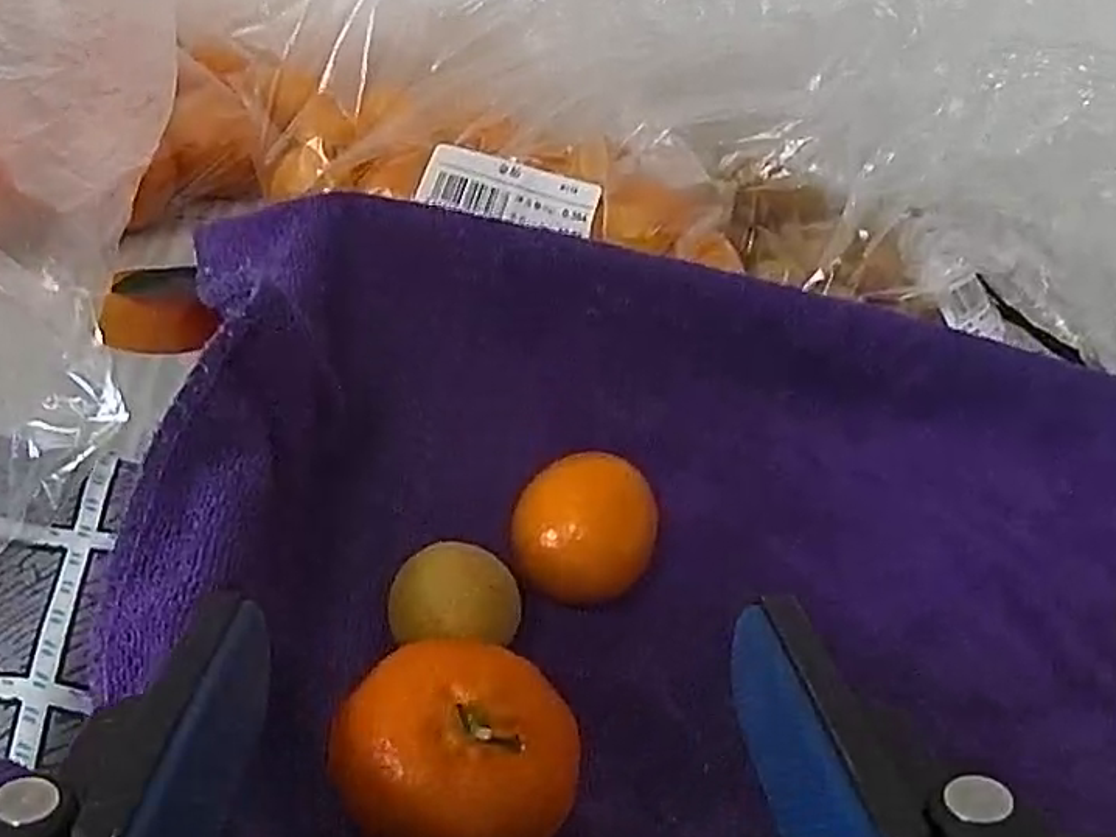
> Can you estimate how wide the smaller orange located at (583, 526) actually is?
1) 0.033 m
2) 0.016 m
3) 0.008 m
1)
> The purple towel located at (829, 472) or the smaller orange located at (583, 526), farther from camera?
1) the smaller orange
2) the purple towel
2)
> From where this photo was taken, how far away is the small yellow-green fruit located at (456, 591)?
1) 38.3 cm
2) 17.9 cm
2)
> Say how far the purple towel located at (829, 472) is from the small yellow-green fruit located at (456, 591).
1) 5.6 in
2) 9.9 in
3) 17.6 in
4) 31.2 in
1)
